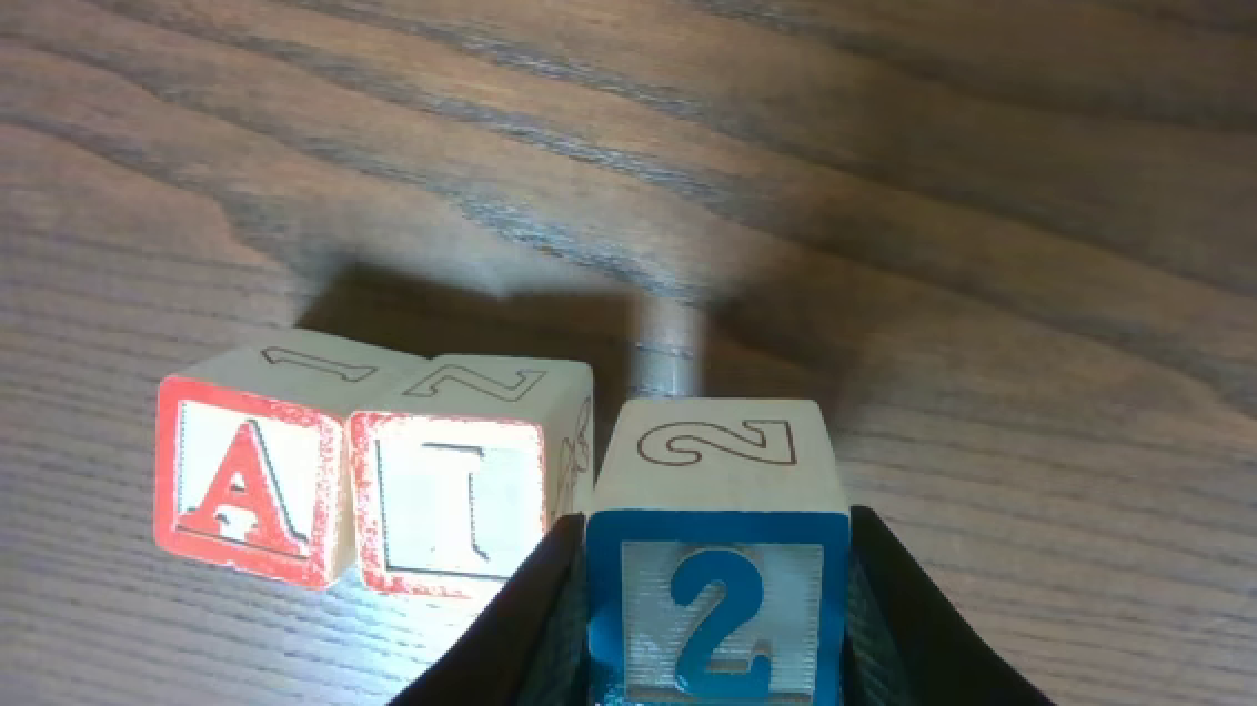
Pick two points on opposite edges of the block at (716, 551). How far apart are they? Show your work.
Physical size ≈ 2.9 cm
Opposite edges: (587, 551), (847, 551)
Apparent size = 847 − 587 = 260 px
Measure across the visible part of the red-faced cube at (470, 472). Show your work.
Physical size ≈ 3.9 cm
Opposite edges: (470, 356), (470, 598)
Apparent size = 598 − 356 = 242 px
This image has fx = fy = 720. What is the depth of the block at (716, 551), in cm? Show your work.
Distance from the camera = focal length × physical size / apparent size = 720 × 2.9 / 260 = 8.0 cm
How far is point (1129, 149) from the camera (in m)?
0.116
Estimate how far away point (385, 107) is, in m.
0.126
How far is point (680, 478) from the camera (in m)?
0.085
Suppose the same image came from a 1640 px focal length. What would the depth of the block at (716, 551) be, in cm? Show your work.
Distance from the camera = focal length × physical size / apparent size = 1640 × 2.9 / 260 = 18.3 cm
